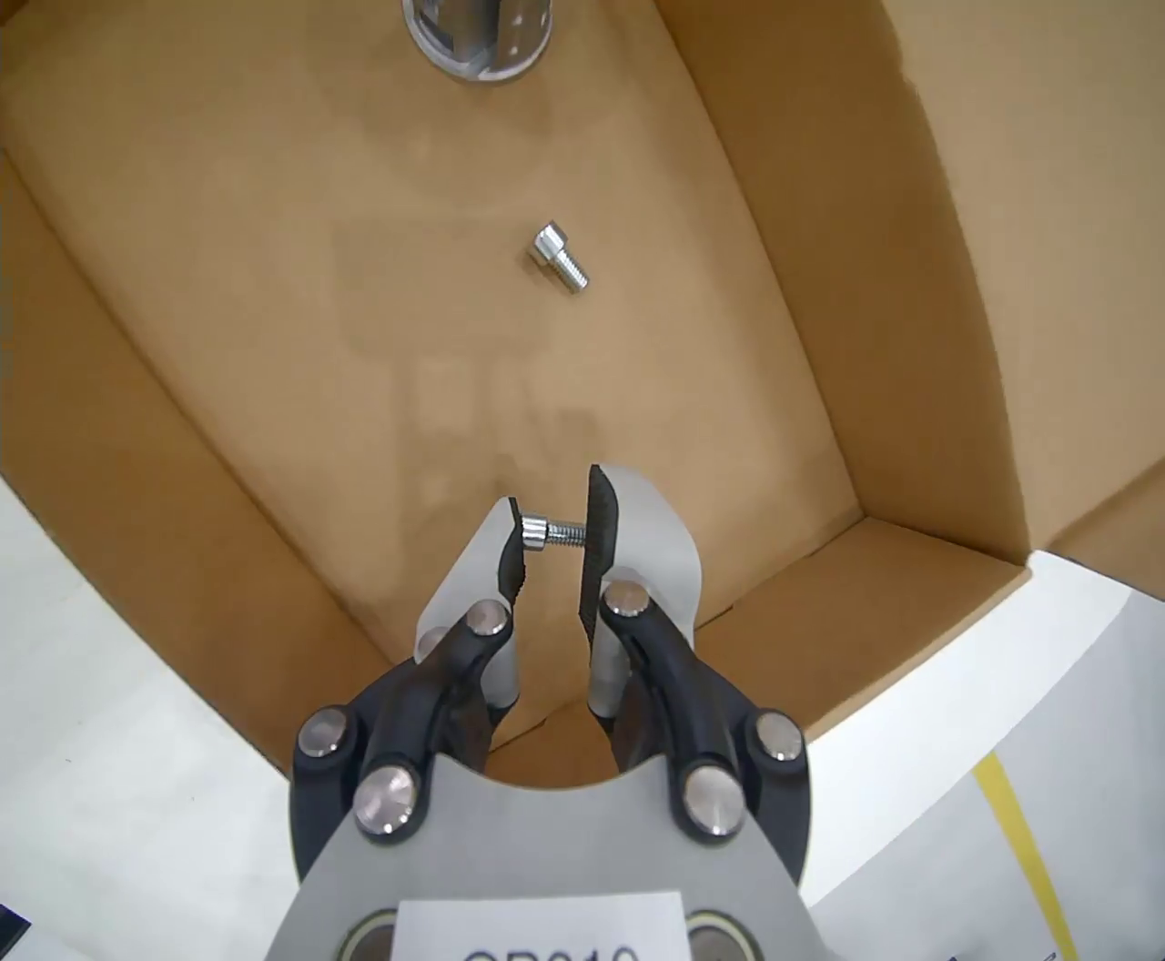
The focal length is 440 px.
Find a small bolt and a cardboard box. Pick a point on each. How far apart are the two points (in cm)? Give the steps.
Small bolt: pixel (548, 248), depth ≈ 14.7 cm
Cardboard box: pixel (867, 321), depth ≈ 14.7 cm
Offset across the image ≈ 11.4 cm
Depth offset = 14.7 − 14.7 = 0.0 cm
Straight-line distance = √(offset across the image² + depth offset²) = √(11.4² + 0.0²) = 11.4 cm
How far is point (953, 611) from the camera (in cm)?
14.0
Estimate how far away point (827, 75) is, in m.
0.11
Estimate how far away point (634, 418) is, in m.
0.17
